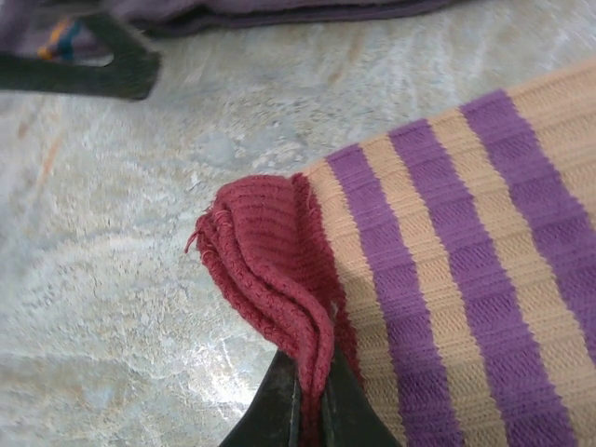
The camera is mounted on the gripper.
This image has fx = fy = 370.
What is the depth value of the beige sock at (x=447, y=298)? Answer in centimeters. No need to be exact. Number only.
9
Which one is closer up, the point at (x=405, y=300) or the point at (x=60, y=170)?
point at (x=405, y=300)
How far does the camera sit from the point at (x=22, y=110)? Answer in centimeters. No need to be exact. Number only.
22
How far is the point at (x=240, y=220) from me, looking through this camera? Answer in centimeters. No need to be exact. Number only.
9
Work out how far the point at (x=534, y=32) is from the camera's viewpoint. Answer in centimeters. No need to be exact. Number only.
12
